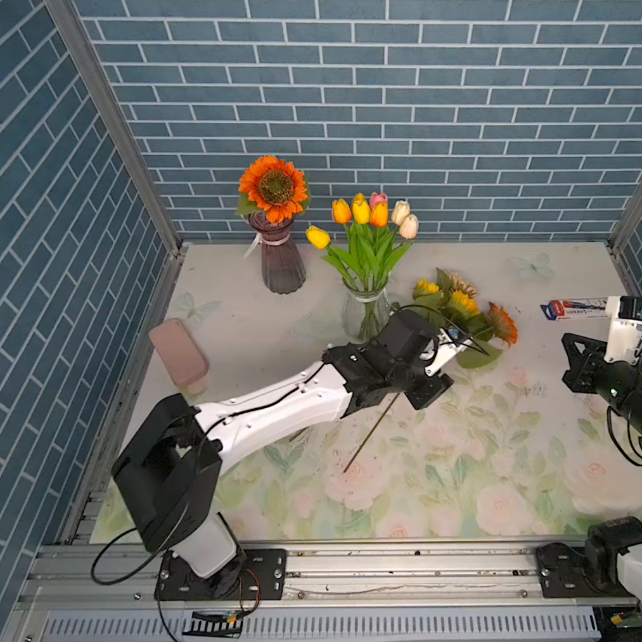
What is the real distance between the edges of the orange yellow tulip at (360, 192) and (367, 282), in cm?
18.2
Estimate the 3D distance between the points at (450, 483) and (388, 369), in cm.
35.6
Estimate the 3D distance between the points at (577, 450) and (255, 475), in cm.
60.8
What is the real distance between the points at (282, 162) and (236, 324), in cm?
47.2
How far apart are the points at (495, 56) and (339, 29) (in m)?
0.302
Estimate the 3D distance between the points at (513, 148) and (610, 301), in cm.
53.1
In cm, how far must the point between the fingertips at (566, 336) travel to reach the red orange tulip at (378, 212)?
38.0
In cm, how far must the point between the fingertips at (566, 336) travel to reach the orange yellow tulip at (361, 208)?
41.5
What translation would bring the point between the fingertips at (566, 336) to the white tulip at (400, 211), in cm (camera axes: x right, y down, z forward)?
-25.2, -21.7, 13.9
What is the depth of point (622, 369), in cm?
60.8
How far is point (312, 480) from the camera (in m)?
0.853
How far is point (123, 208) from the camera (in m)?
1.041
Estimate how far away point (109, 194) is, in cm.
98.5
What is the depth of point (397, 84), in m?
0.938
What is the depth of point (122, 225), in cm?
103.8
